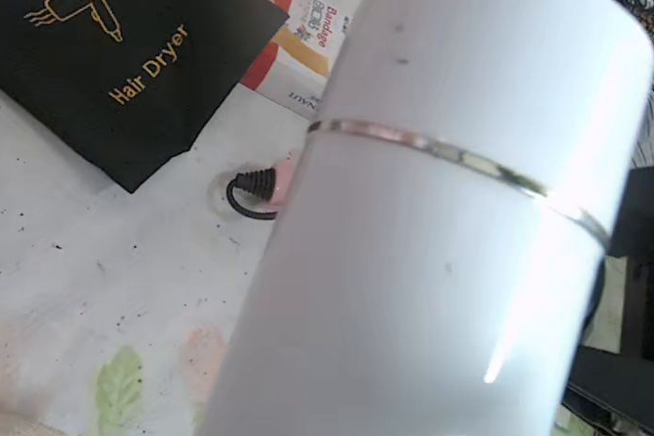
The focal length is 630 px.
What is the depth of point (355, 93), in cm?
10.9
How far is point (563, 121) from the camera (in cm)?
10.2
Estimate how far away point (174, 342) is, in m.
0.42
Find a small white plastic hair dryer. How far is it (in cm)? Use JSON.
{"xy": [491, 167], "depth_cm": 9.8}
